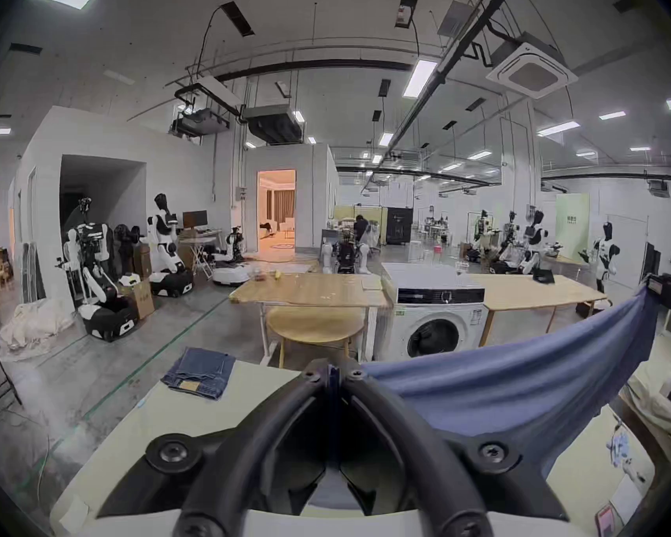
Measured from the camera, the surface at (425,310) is 119 centimeters away.
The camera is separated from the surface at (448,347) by 130 centimeters.
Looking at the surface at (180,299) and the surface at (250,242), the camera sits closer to the surface at (180,299).
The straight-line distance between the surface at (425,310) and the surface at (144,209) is 484 centimeters.
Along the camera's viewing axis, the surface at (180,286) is 279 centimeters out.
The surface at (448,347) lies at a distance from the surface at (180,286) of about 337 centimeters.
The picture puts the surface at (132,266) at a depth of 301 centimeters.
